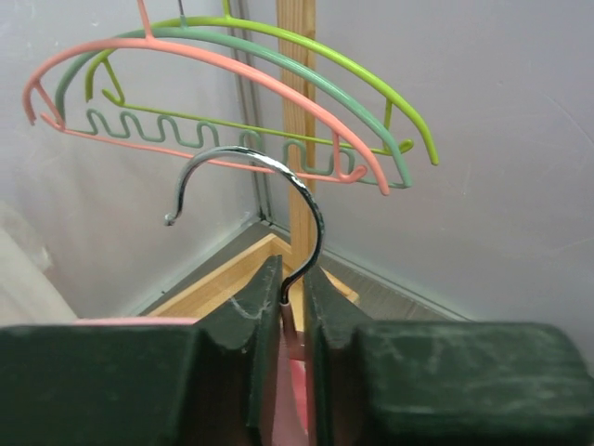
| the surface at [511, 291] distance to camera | 606 millimetres |
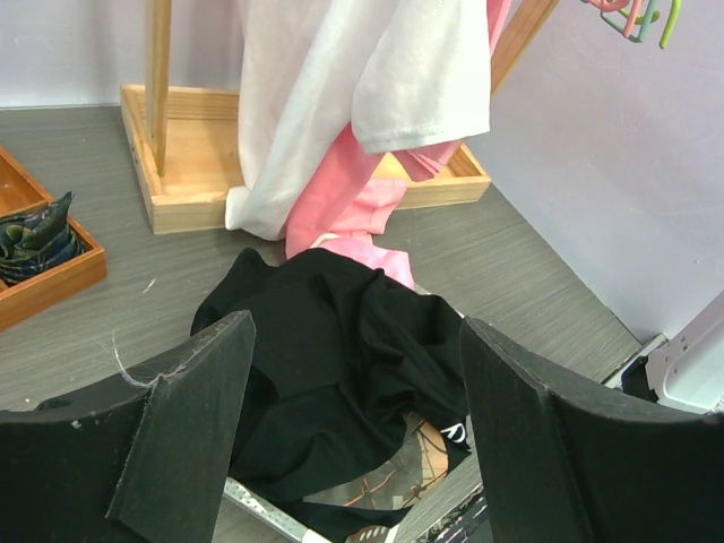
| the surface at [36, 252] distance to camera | 419 millimetres |
